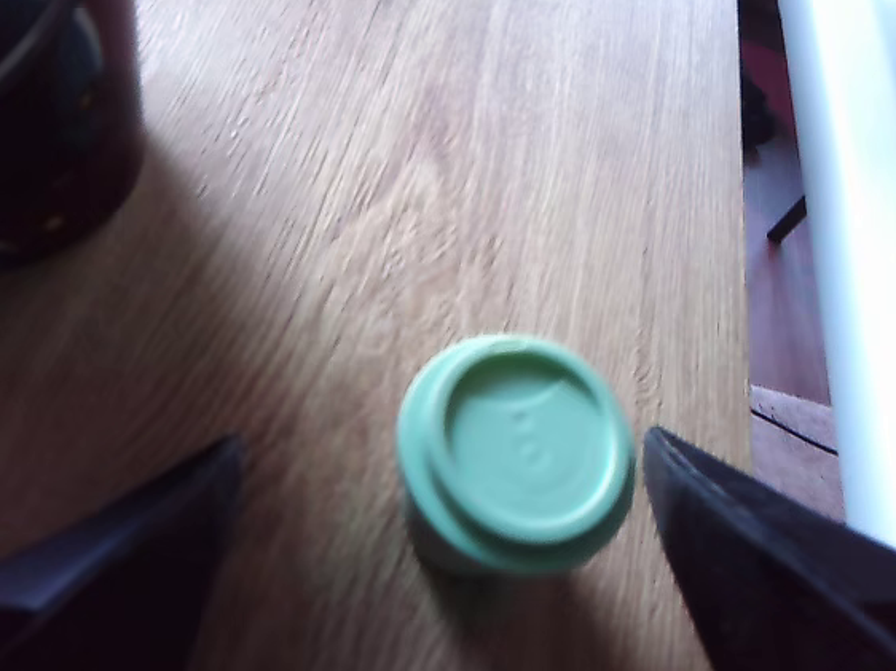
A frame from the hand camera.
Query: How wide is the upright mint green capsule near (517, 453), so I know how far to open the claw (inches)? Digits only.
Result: 1.4
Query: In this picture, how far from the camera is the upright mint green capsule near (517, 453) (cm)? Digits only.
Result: 10.5
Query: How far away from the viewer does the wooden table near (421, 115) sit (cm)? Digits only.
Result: 19.6
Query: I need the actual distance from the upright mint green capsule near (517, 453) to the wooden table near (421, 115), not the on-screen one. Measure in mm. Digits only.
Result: 116
